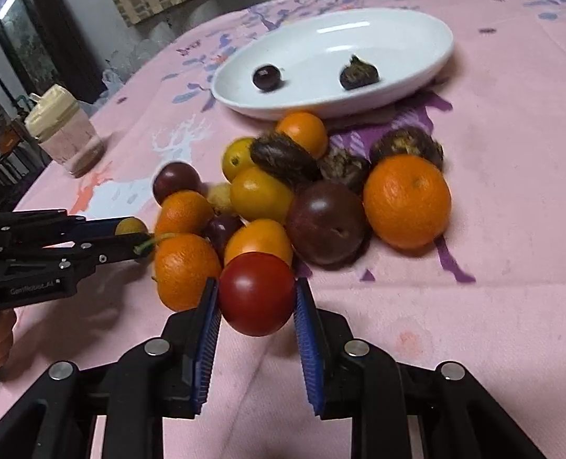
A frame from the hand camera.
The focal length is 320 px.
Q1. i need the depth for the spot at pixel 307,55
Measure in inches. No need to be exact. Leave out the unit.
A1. 14

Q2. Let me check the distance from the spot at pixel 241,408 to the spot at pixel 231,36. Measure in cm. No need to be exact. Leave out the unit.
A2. 60

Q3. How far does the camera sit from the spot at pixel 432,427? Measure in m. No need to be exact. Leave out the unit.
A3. 0.06

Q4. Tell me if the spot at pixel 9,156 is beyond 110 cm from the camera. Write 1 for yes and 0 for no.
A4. 1

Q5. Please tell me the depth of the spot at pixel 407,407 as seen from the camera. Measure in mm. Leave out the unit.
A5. 68

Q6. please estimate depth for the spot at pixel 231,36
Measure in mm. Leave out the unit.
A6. 528

